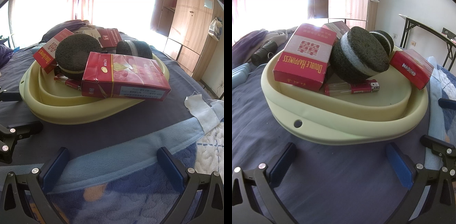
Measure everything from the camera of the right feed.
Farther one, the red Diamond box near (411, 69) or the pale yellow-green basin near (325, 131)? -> The red Diamond box lies farther out.
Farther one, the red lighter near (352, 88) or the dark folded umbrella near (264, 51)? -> The dark folded umbrella lies farther out.
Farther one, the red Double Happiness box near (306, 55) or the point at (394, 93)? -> The point at (394, 93) lies farther out.
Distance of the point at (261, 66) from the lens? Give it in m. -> Looks like 0.175 m.
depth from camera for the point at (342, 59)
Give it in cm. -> About 10.3 cm from the camera.
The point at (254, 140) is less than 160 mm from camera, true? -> yes
